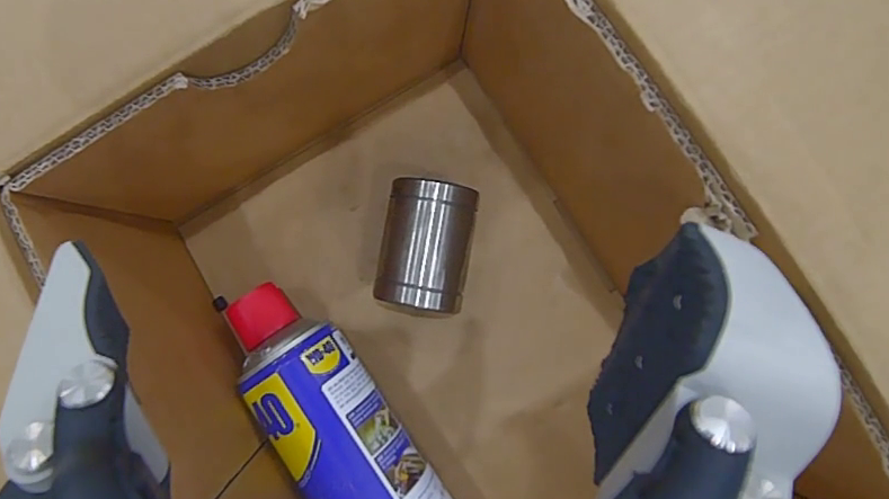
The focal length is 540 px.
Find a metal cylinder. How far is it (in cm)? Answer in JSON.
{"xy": [426, 247], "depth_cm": 28.9}
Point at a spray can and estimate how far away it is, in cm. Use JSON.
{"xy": [348, 444], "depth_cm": 26.9}
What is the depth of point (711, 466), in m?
0.066
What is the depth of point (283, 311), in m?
0.302
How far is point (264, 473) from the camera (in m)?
0.262
